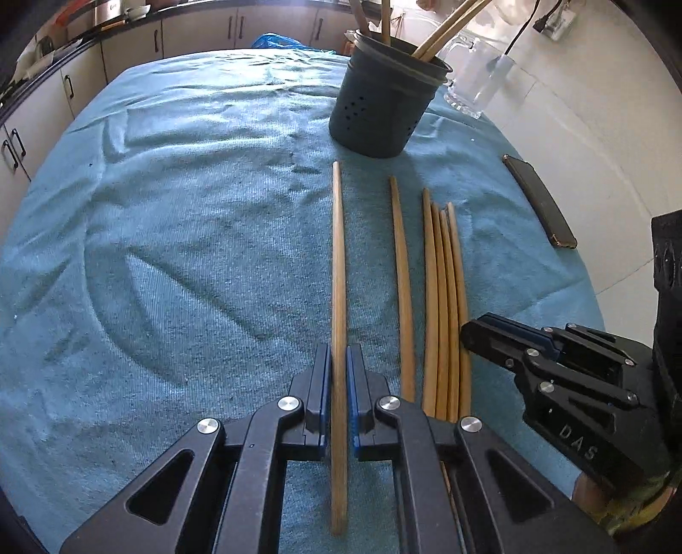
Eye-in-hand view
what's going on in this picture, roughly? a gripper is holding a thin wooden stick upright in the frame over a blue cloth-covered table, with more sticks beside it, a dark holder at the back and another black gripper at the right.
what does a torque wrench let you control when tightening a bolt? how much torque is applied
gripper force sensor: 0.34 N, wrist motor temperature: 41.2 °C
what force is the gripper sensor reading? the gripper force sensor reads 0.34 N.
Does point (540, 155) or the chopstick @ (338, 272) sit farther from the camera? point (540, 155)
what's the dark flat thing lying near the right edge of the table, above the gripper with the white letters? it looks like a smartphone.
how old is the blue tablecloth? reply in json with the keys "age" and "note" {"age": null, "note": "can't tell the tablecloth's age from a photo"}
